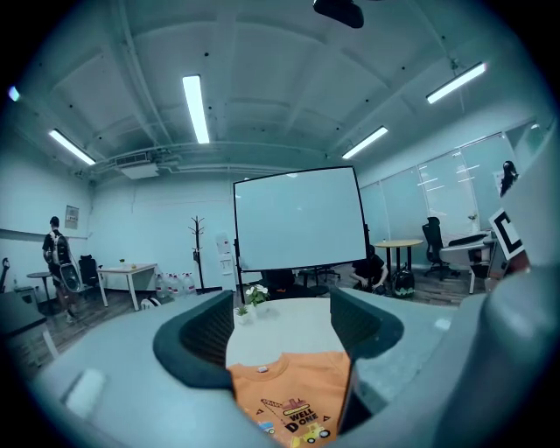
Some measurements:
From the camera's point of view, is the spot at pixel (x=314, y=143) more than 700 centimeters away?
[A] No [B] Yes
[A]
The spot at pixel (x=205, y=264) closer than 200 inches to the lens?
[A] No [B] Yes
[B]
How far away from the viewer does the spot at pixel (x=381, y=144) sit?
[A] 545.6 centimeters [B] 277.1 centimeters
[B]
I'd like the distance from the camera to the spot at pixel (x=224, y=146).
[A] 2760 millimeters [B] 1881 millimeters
[A]
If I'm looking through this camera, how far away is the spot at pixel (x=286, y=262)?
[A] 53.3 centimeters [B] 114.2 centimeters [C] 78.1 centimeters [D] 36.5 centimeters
[B]
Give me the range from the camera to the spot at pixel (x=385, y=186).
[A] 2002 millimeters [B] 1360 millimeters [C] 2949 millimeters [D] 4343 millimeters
[C]
